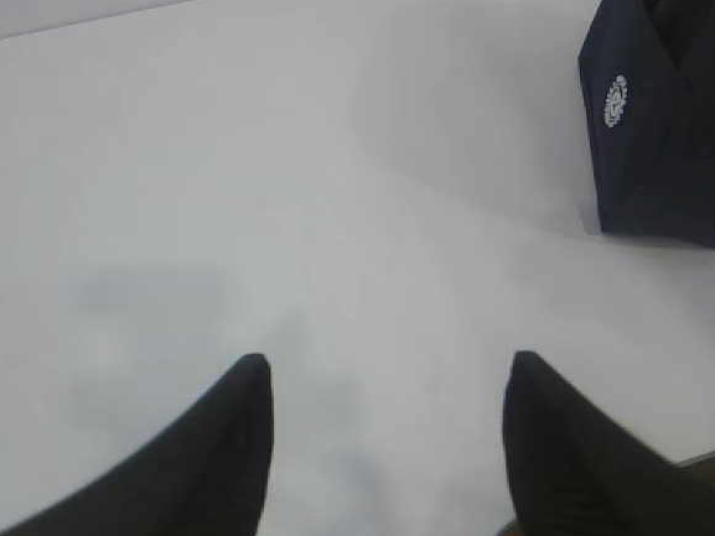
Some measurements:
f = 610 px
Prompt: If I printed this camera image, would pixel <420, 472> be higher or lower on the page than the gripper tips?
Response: Lower

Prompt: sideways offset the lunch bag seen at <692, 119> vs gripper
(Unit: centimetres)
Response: 17.4 centimetres right

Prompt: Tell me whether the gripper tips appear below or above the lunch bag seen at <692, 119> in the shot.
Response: Below

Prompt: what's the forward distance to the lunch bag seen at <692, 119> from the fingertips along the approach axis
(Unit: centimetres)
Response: About 24.6 centimetres

